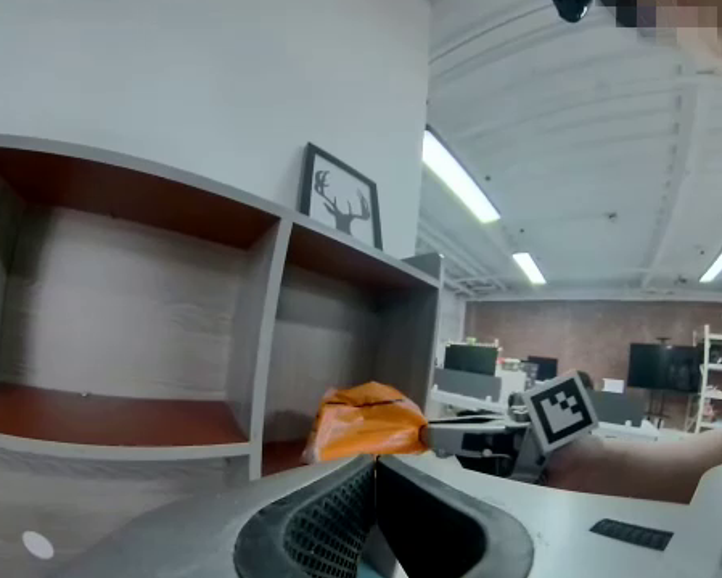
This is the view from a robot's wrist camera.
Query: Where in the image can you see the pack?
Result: column 365, row 421
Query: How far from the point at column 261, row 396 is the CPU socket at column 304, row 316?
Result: I don't see a CPU socket.
